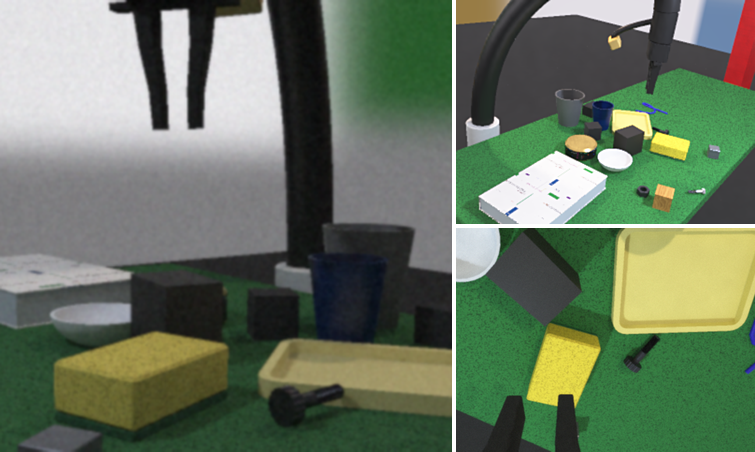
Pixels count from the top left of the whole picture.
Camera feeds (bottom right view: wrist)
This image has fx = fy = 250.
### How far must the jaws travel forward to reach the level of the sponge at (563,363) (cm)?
14.0 centimetres

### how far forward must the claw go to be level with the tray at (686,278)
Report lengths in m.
0.182 metres

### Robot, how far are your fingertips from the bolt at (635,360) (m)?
0.208 metres

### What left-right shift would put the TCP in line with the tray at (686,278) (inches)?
right 5.8 inches

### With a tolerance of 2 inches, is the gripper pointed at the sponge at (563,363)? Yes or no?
no

